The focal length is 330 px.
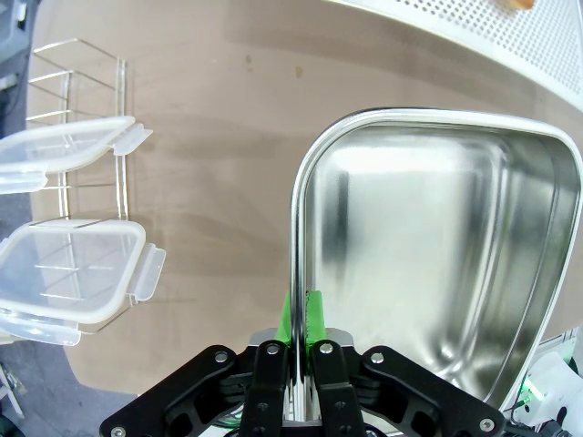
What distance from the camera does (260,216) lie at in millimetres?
368

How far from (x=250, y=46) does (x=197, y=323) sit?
0.337m

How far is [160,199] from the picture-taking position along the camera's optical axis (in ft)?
1.185

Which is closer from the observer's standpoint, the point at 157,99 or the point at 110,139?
the point at 110,139

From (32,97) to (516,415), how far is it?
114.6 cm

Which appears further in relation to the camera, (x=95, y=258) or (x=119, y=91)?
(x=119, y=91)

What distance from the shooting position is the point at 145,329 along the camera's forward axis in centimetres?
38.5

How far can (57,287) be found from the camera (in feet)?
0.841

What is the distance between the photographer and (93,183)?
35.4 centimetres

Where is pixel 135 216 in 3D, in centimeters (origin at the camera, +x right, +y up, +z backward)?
(-18.6, 0.4, -36.3)

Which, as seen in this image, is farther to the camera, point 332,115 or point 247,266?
point 247,266

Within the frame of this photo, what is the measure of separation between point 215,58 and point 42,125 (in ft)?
0.826

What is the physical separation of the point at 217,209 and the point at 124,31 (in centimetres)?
26.0

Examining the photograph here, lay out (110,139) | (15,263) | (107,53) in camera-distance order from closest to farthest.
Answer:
(110,139)
(15,263)
(107,53)

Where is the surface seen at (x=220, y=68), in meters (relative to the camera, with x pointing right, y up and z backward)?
(-0.080, 0.171, -0.341)

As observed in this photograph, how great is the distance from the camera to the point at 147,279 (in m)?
0.267

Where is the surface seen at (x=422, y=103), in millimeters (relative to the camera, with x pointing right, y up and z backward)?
(154, 138, -353)

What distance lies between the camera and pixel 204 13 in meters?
0.329

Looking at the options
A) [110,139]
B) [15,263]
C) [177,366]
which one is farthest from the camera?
[177,366]

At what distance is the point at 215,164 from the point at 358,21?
239 millimetres

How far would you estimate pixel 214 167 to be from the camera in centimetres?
35.8

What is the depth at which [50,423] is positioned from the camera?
1.384 meters

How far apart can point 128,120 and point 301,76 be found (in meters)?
0.197
